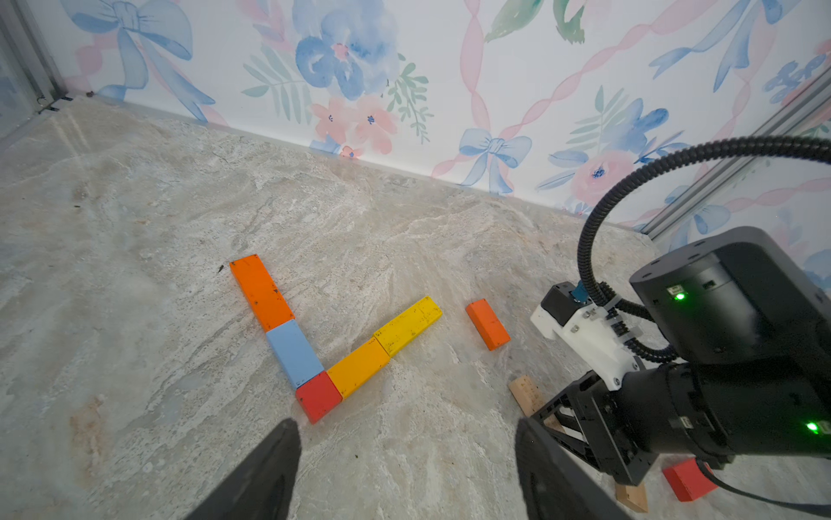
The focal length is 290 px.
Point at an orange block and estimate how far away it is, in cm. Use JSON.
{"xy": [269, 306], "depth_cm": 29.5}
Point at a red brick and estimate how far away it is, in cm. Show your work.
Pixel: (318, 396)
Edges: (308, 381), (328, 411)
Size in pixels = √((328 - 308)² + (411 - 381)²) = 36 px
Real size ≈ 3.1 cm
Depth = focal length · real size / size in pixels = 290 · 3.1 / 36 = 25.0 cm
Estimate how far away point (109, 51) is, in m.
0.40
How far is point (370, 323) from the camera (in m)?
0.34
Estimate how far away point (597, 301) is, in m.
0.25
